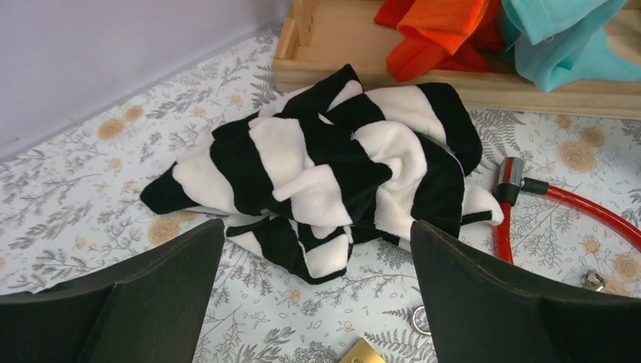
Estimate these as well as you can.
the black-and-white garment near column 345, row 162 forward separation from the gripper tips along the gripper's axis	5.5 inches
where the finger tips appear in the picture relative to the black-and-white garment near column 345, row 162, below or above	below
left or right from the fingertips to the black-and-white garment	right
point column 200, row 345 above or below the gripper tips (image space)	below
